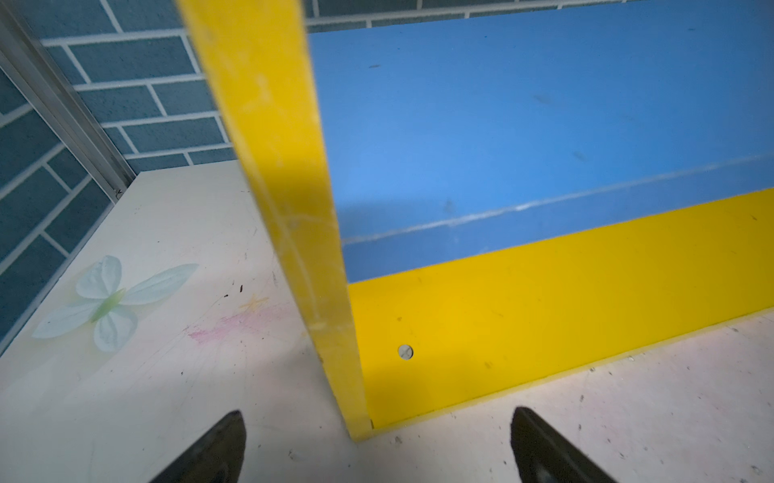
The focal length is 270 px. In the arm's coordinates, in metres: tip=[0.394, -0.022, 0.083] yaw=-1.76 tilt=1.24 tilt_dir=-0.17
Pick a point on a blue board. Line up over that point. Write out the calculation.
Blue board: at (514, 129)
Spot straight below the gripper: (378, 468)
Offset right in the image ≈ 0.046 m
Offset up in the image ≈ 0.055 m
Image right, in the arm's axes = (cos(yaw), sin(yaw)) = (cos(-1.76), sin(-1.76)) = (-0.188, -0.982)
Image up, in the arm's axes = (-sin(yaw), cos(yaw)) = (0.982, -0.188)
Move = offset right × image right + offset up × image up = 0.046 × (-0.188, -0.982) + 0.055 × (0.982, -0.188) = (0.045, -0.056) m
Target = tip + move = (0.394, -0.022) + (0.045, -0.056) = (0.439, -0.078) m
Distance to move = √(0.045² + (-0.056)²) = 0.072 m
Already lined up (within 0.02 m)? 0.072 ≥ 0.02, so no
